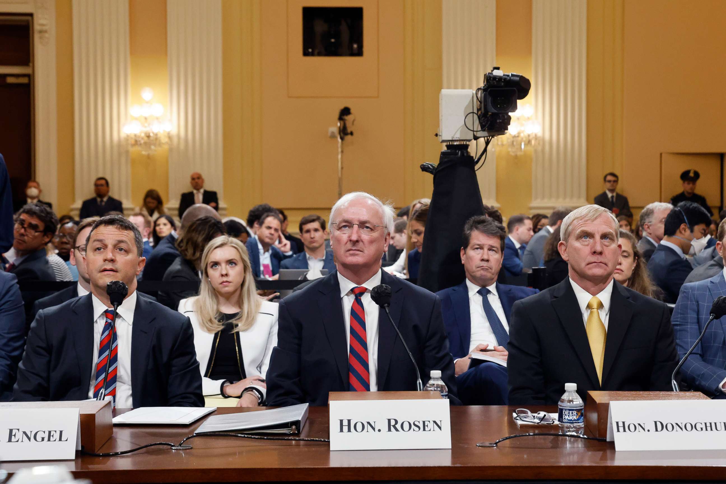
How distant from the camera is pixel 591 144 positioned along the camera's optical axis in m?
11.0

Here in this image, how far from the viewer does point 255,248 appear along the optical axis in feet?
20.7

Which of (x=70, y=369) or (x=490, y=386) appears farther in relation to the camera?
(x=490, y=386)

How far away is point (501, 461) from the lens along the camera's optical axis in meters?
1.65

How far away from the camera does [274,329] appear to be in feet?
11.6

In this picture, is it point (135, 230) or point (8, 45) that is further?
point (8, 45)

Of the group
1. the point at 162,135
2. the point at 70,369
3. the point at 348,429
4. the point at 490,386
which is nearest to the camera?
the point at 348,429

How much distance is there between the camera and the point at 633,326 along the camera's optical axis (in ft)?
8.21

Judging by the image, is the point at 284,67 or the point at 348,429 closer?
the point at 348,429

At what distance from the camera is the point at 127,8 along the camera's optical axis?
34.9 feet

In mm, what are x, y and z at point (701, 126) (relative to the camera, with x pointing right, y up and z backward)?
(4845, 1653, -11164)

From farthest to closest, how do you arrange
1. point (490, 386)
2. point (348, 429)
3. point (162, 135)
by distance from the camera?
point (162, 135) → point (490, 386) → point (348, 429)

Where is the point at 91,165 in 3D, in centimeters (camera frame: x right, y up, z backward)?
(-372, 104, -1067)

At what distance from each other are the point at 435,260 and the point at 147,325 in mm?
1593

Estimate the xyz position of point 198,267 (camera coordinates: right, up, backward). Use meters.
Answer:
(-0.95, -0.15, -4.52)

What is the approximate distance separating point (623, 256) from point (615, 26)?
26.9 ft

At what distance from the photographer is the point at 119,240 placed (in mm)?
2635

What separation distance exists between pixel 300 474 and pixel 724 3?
11.5 m

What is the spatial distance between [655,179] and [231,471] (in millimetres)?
10539

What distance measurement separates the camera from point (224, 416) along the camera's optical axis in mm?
2094

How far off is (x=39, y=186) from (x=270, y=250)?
5379 mm

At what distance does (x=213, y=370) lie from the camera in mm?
3457

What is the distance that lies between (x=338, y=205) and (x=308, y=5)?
885cm
